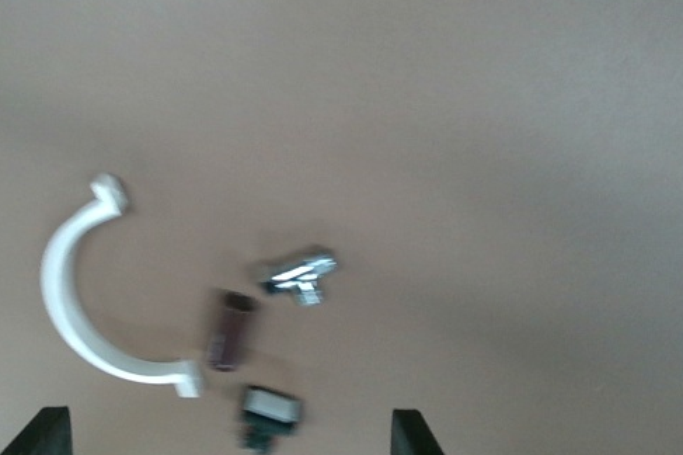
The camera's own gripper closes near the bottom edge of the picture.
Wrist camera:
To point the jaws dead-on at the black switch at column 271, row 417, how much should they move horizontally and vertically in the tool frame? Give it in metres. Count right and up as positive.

0.015, -0.116

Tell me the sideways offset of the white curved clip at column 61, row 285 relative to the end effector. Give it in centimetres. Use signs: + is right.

-16.1

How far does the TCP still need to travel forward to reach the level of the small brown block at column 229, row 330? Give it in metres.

0.271

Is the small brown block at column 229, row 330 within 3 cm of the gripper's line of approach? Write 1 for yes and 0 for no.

0

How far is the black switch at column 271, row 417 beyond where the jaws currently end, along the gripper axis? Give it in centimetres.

28.0

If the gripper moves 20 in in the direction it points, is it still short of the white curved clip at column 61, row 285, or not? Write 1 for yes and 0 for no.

0

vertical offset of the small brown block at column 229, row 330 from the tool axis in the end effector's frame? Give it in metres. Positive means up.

-0.040

